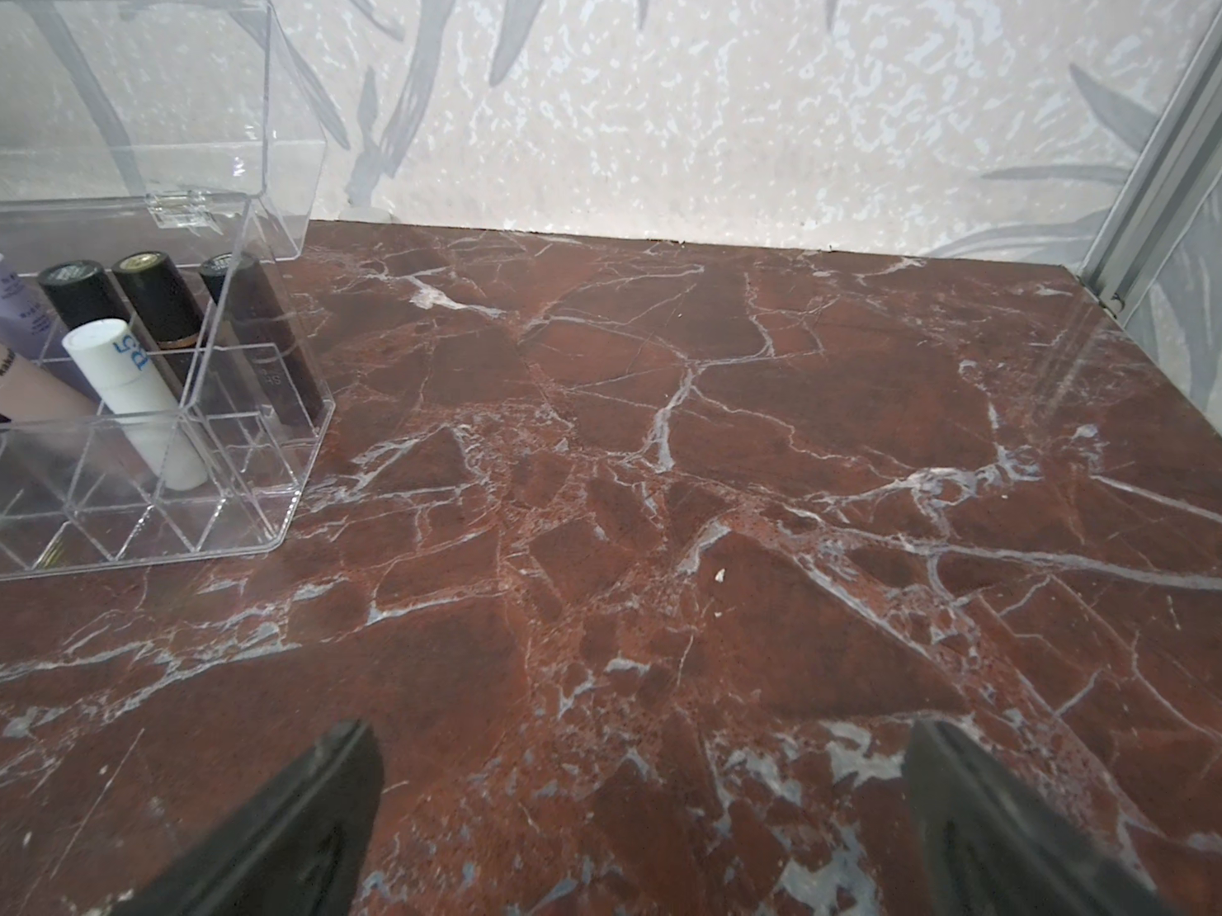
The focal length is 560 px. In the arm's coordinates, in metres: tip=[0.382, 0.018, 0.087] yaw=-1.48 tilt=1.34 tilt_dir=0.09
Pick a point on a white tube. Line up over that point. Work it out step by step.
White tube: pixel (105, 350)
Where the gripper would land: (640, 886)
Gap right in the picture ≈ -0.194 m
Gap up in the picture ≈ 0.127 m
Picture right, in the arm's axes = (cos(yaw), sin(yaw)) = (cos(-1.48), sin(-1.48)) = (0.091, -0.996)
Picture up, in the arm's axes = (-sin(yaw), cos(yaw)) = (0.996, 0.091)
Move = gap right × picture right + gap up × picture up = -0.194 × (0.091, -0.996) + 0.127 × (0.996, 0.091) = (0.109, 0.205) m
Goal = tip + move = (0.382, 0.018) + (0.109, 0.205) = (0.491, 0.223) m
Length of the move = √(0.109² + 0.205²) = 0.232 m
Lined up to begin with (within 0.02 m)? 0.232 ≥ 0.02, so no
